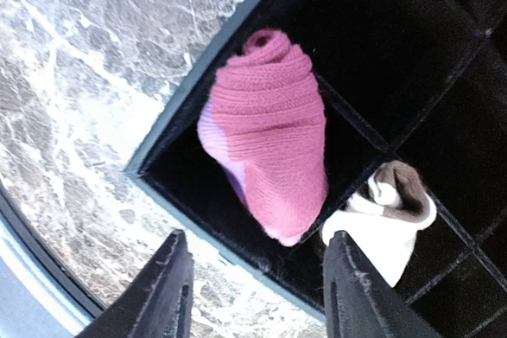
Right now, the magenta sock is 0.050 m from the gripper tips.
